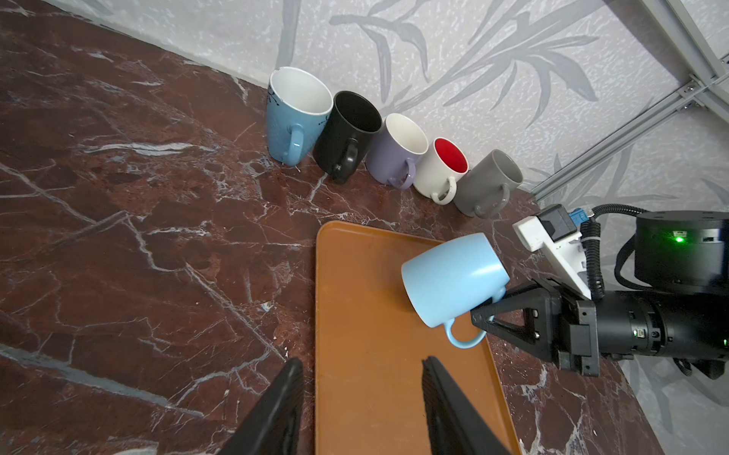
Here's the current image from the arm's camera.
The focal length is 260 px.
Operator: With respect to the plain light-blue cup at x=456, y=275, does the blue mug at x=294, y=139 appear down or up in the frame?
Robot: Up
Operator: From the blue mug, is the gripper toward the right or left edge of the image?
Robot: Right
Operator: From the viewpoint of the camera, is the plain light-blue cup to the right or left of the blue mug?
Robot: Right
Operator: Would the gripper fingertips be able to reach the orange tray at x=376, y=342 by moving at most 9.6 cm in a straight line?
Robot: No
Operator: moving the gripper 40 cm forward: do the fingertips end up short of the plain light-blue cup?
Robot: No
